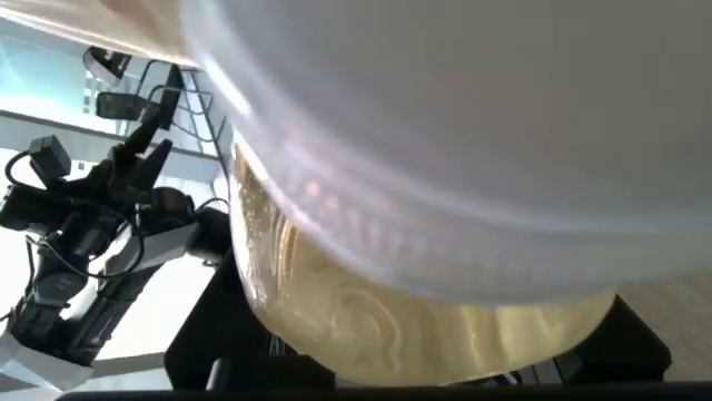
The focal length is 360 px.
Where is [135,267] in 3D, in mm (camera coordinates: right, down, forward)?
(-392, 121, 641)

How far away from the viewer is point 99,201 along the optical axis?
2.050ft

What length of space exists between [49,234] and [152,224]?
0.540 feet

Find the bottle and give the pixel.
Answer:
(423, 301)

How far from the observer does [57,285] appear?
2.080ft

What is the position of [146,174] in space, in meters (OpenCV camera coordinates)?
(-0.389, -0.047, 0.670)

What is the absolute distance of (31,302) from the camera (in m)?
0.640

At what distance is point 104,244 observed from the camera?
64.1 cm

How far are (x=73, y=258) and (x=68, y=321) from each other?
13.8cm

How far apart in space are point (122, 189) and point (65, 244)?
0.132 m

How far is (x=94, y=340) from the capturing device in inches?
27.01

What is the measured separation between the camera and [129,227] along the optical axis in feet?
2.104

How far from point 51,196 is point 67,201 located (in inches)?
0.89

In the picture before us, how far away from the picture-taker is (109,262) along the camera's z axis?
0.646 m

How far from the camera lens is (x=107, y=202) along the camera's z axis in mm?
628
